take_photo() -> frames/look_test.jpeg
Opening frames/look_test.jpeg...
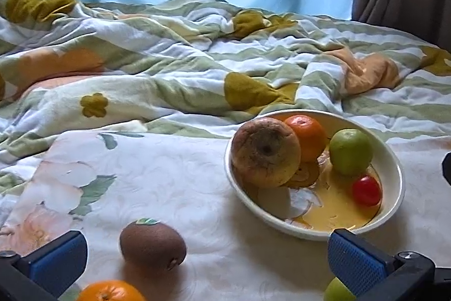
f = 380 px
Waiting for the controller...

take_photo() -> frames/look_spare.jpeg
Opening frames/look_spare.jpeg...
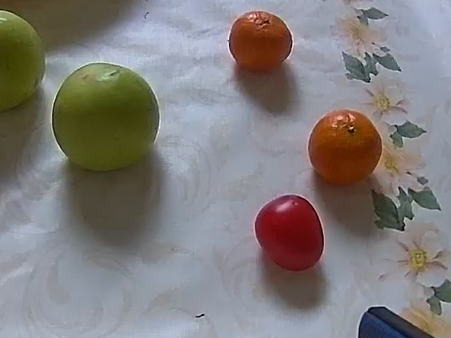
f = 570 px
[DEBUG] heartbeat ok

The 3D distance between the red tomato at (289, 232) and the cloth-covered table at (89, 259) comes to 9.2 centimeters.
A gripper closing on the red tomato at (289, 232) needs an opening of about 3.0 centimeters.
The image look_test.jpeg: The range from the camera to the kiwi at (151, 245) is 30.3 centimeters.
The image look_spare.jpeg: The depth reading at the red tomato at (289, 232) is 24.5 centimeters.
